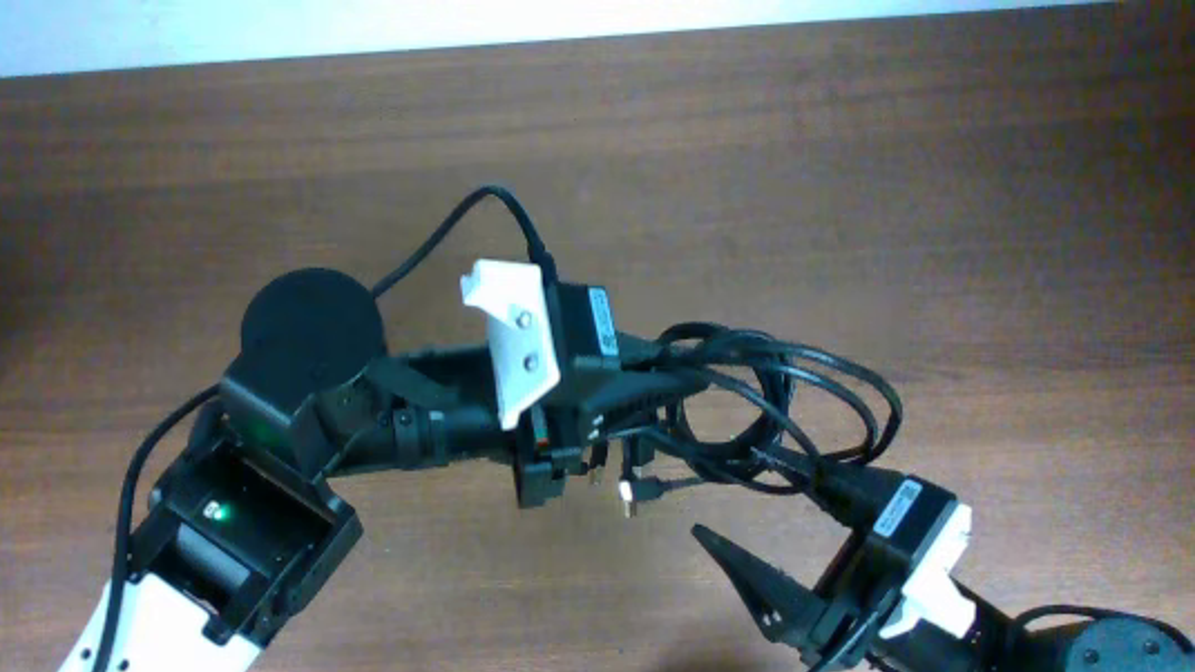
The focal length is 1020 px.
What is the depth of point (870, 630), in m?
0.511
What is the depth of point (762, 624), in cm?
56.6
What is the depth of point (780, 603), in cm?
52.1
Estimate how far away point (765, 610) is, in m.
0.565
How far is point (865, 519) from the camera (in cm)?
56.8
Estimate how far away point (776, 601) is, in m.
0.523
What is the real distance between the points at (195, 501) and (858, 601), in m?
0.328
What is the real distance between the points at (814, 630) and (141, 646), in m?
0.320
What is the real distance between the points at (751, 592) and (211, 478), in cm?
29.9
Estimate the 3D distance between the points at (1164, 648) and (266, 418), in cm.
39.6
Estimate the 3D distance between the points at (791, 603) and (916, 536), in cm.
7.7
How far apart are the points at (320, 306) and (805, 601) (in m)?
0.289
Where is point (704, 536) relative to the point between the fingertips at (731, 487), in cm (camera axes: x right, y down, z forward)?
-1.7, 2.6, -1.0
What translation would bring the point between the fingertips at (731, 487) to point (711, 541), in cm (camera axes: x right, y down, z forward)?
-1.4, 2.8, -1.4
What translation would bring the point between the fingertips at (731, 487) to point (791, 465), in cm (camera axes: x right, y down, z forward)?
3.6, -1.2, 0.8
